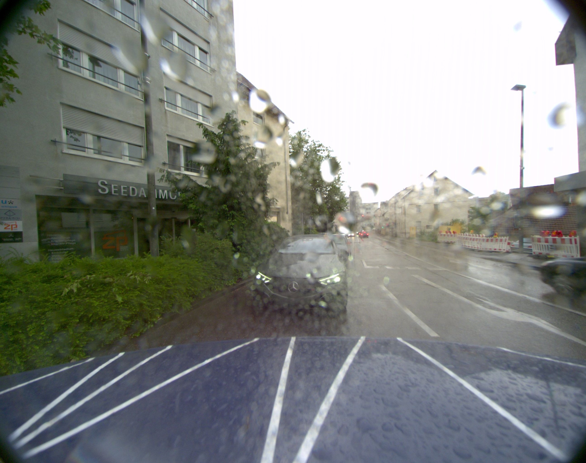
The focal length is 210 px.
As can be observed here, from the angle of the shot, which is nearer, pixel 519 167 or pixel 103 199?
pixel 103 199

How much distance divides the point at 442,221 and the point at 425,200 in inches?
183

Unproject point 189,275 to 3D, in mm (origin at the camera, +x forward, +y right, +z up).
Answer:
(4458, -2268, -909)

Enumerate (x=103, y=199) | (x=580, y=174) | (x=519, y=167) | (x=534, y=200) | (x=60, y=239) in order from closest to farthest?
(x=103, y=199) → (x=60, y=239) → (x=580, y=174) → (x=519, y=167) → (x=534, y=200)

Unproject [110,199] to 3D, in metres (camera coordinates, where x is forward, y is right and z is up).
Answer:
(7.31, -6.51, 1.22)

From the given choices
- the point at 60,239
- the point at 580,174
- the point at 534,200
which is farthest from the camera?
the point at 534,200

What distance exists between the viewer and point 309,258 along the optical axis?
506cm

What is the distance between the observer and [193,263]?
16.7ft

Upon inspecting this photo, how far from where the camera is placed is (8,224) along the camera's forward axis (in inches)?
225

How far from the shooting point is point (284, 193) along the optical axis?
18.0 m

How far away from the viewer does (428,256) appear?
36.3 metres

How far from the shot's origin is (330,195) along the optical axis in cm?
3205

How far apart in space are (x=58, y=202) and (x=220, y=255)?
583 cm

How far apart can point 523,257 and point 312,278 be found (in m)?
14.1

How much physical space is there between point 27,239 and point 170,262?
470cm

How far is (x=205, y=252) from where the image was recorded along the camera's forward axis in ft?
17.4

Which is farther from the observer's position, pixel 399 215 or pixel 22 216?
pixel 399 215

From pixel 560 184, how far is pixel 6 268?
17.4 m

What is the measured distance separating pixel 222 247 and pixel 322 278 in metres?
3.19

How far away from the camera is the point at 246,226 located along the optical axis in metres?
7.30

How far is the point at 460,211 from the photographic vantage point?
114 feet

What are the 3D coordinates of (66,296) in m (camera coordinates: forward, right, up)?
(2.78, -3.08, -0.85)

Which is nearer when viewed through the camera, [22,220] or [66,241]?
[22,220]
